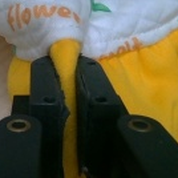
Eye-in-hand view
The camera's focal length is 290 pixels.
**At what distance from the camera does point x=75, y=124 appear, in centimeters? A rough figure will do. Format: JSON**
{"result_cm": 9}

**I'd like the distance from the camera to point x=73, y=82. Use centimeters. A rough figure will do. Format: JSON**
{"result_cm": 9}

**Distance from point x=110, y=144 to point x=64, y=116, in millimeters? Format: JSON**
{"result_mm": 15}

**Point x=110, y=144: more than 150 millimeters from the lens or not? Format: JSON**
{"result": false}

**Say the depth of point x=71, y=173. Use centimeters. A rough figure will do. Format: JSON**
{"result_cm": 9}

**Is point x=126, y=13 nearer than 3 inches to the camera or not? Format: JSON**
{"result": false}

